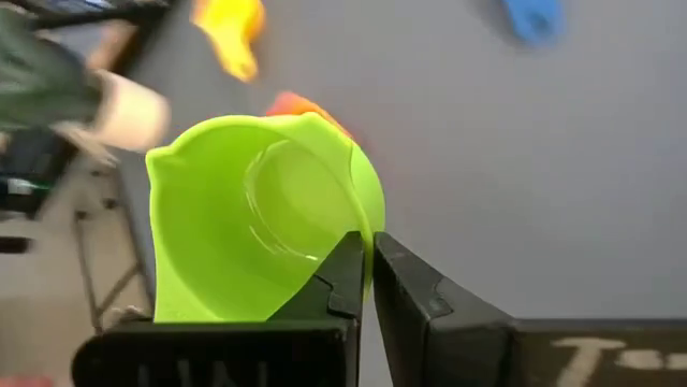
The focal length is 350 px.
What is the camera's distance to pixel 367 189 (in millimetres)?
112

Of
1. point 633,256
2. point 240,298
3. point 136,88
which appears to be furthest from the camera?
point 136,88

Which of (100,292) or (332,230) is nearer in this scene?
(332,230)

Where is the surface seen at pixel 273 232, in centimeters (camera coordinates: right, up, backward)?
(-3.1, -1.7, -15.1)

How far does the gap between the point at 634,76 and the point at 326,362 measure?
0.304 m

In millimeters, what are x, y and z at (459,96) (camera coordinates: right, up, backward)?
(102, 85, -306)

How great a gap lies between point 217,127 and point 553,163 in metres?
0.240

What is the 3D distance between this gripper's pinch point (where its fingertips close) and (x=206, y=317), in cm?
6.7

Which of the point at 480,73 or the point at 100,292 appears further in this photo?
the point at 100,292

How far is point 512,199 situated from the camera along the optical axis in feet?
0.866

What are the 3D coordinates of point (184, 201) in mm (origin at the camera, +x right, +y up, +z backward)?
(-61, -3, -133)

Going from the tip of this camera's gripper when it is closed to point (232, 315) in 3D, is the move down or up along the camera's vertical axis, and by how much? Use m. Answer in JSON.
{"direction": "down", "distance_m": 0.026}

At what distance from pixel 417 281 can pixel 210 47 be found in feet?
1.817

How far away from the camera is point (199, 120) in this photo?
0.496m

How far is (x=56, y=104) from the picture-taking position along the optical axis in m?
0.407

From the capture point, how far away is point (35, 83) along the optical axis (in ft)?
1.260

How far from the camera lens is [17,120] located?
386 mm

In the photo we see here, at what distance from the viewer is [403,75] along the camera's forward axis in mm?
342

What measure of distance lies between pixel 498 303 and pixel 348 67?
0.874 ft

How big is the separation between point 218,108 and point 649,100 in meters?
0.455

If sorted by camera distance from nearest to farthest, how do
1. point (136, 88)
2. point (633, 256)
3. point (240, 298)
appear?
point (240, 298)
point (633, 256)
point (136, 88)

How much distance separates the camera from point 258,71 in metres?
0.445

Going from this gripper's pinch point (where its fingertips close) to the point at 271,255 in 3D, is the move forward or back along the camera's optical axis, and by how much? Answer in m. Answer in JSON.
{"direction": "forward", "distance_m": 0.041}

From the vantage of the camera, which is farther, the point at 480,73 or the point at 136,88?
the point at 136,88

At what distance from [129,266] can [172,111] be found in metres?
0.239

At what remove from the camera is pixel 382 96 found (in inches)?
13.68

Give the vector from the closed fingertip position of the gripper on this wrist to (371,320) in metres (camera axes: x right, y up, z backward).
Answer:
(0.014, -0.093, -0.196)
